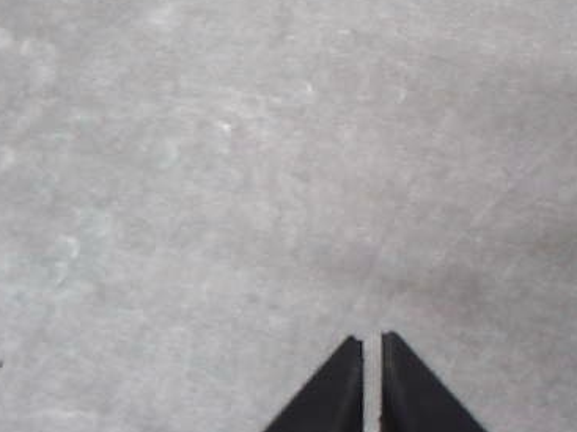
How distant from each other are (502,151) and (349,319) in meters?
0.10

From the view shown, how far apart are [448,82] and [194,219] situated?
135 millimetres

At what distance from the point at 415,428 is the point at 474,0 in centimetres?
29.0

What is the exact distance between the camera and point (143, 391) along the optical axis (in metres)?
0.32

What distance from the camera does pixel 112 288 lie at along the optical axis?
0.33 m

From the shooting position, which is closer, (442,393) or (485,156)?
(442,393)

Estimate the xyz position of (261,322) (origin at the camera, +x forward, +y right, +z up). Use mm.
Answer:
(312, -11, -46)

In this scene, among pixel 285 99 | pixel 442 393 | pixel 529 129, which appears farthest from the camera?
pixel 285 99

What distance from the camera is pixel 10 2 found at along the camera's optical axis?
404 mm

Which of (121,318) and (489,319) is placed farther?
(121,318)

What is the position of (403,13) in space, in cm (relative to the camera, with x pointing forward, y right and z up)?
(34.5, 5.6, 10.1)

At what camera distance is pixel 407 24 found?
342mm

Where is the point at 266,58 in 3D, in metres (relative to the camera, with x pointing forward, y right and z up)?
(0.355, -0.011, 0.078)

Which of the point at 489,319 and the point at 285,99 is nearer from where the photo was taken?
the point at 489,319

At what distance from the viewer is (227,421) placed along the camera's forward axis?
302 millimetres

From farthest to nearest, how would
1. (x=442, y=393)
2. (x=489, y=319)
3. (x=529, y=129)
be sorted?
(x=529, y=129) > (x=489, y=319) > (x=442, y=393)

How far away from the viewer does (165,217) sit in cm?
33.9

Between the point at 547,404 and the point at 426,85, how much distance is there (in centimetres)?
15.2

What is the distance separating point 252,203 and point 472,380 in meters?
0.13

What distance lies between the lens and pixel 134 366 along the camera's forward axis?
31.9cm

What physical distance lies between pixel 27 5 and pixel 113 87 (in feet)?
0.26

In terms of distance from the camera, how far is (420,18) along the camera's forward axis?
342 millimetres

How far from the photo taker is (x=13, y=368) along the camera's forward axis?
33.3cm
